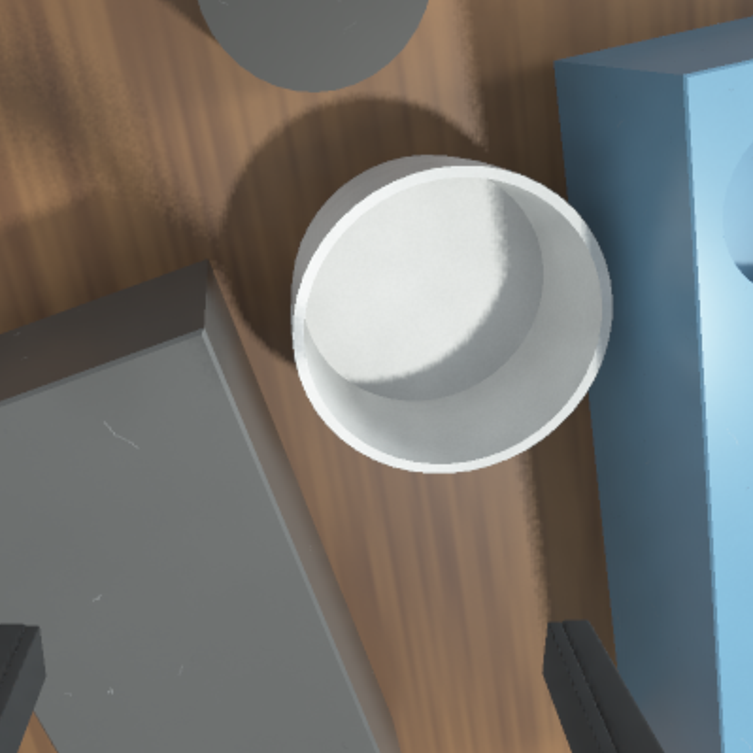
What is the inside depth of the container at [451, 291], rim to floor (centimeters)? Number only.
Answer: 3.0
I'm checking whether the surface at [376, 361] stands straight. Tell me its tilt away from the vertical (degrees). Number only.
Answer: 90
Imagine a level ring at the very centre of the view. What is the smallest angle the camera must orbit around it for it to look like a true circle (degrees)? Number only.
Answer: 24
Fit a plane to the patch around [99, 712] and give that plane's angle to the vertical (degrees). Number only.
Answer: 90
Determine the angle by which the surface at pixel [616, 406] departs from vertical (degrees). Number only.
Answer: 0
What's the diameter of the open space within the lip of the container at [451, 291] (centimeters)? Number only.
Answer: 6.4
